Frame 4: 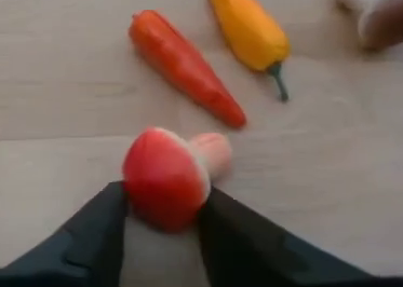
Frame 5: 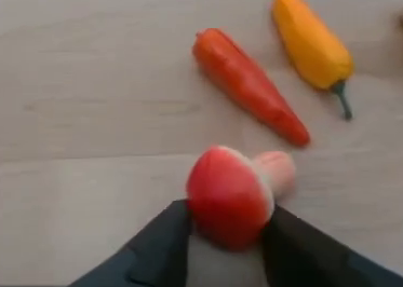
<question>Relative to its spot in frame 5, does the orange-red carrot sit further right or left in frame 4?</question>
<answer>left</answer>
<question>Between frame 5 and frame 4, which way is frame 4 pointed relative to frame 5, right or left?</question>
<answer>right</answer>
